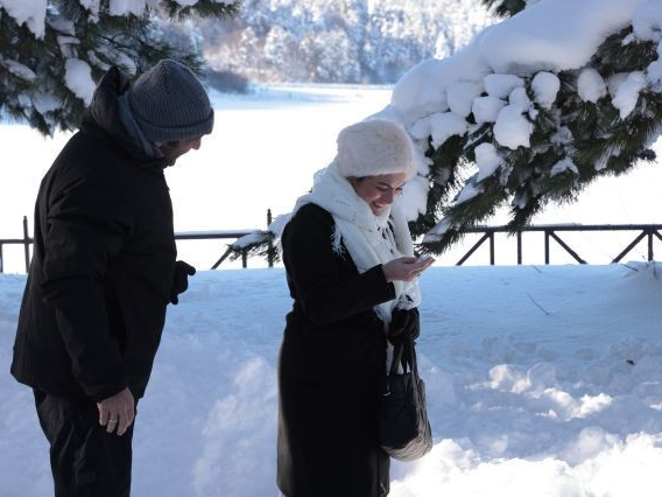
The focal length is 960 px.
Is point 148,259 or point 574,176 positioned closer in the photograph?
point 148,259

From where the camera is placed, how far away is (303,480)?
2686mm

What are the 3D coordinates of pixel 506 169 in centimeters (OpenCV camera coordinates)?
(86, -39, 473)

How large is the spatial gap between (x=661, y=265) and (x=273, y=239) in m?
4.20

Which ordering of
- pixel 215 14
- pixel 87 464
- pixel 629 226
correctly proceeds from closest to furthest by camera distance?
pixel 87 464
pixel 215 14
pixel 629 226

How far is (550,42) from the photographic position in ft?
15.3

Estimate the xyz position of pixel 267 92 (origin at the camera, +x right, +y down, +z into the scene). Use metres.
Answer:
(-4.49, -11.00, 68.17)

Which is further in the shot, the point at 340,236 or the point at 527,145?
the point at 527,145

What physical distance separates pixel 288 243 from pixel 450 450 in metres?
1.89

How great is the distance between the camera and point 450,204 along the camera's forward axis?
17.2 ft

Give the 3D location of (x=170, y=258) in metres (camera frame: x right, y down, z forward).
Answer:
(-0.42, 0.03, 2.53)

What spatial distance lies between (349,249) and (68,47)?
4.29 m

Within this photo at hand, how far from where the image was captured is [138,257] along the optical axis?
2.43 m

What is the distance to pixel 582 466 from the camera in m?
3.89

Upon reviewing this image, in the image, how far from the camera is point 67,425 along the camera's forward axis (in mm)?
2433

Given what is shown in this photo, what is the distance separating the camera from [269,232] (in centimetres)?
534

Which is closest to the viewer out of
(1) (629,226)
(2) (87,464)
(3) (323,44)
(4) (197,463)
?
(2) (87,464)

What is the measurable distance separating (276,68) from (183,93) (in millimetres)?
76943

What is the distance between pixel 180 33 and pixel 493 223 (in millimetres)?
27117

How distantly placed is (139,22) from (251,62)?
70.7m

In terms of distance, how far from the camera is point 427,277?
28.7ft

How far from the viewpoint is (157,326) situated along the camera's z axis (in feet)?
8.30
